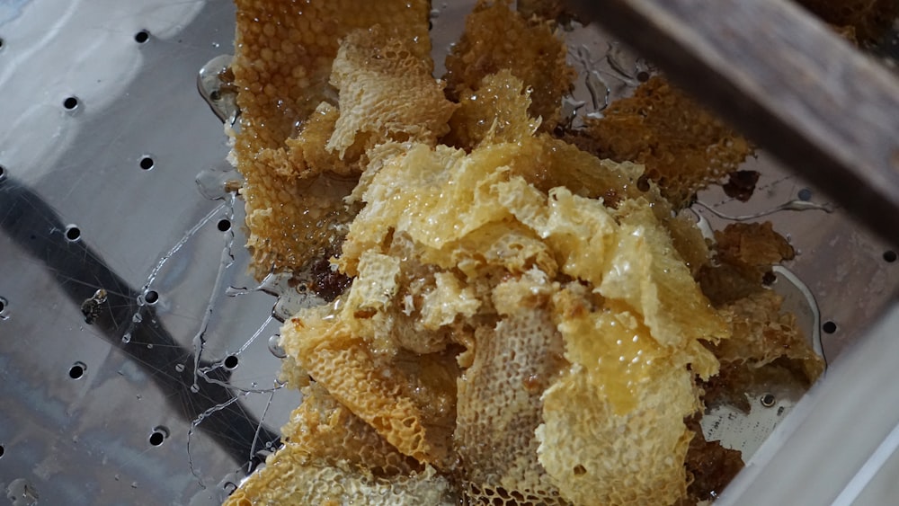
Whats the length of the broken honeycomb chunk at (665, 138)
Answer in cm.
8.5

What depth does the camera see the broken honeycomb chunk at (665, 138) at, in cm?
66.2

